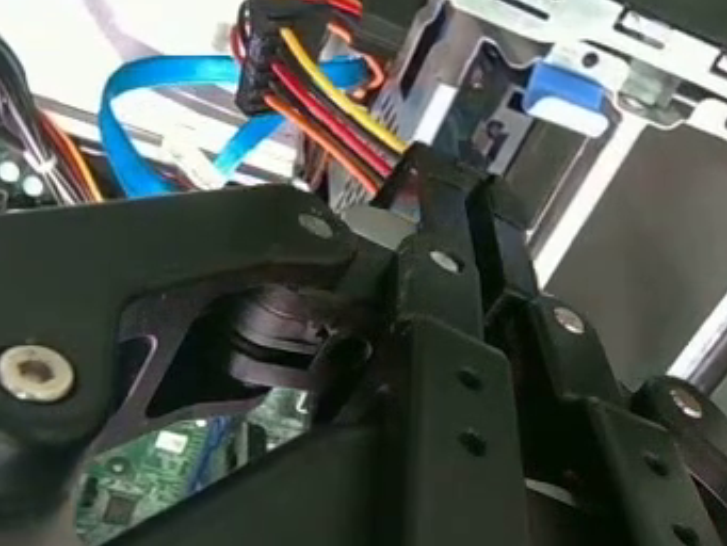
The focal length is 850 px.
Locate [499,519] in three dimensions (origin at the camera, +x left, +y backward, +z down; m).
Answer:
(-0.012, -0.073, 0.021)

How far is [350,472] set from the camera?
0.08 m

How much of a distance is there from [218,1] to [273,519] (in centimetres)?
27.0

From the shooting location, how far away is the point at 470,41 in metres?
0.18

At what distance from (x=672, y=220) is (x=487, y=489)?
196 mm

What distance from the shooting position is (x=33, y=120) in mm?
252

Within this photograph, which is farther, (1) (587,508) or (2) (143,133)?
(2) (143,133)

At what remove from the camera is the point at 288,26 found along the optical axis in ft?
0.51

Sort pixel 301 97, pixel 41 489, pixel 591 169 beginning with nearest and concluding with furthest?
pixel 41 489, pixel 301 97, pixel 591 169

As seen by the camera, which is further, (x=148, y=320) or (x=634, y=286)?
(x=634, y=286)

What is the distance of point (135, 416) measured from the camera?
9.7 centimetres

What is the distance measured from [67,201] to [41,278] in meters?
0.20

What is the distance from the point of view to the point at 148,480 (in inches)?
16.65

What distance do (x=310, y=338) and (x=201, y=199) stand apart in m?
0.02

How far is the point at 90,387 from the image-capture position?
72 millimetres

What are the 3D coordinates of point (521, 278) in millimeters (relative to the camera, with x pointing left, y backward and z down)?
(-25, -133, 1)

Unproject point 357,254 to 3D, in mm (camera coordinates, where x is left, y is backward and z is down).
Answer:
(1, -117, -3)

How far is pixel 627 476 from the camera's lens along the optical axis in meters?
0.09

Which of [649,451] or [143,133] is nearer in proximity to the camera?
[649,451]

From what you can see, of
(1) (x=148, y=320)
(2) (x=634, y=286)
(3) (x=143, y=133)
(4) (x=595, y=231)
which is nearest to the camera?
(1) (x=148, y=320)

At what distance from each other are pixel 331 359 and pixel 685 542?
0.159ft

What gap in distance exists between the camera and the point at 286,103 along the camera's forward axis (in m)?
0.16

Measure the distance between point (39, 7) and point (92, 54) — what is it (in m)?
0.02
